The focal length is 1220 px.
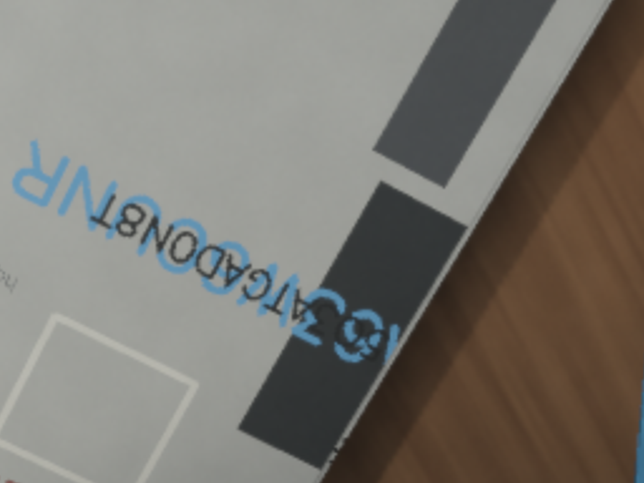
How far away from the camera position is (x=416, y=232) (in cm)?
15.3

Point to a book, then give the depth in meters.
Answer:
(49, 197), 0.148 meters

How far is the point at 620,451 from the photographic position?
0.185 meters

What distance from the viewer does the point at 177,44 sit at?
0.144 metres

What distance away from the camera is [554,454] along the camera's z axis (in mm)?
185

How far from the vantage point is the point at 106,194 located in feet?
0.488

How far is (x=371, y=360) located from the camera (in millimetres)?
157
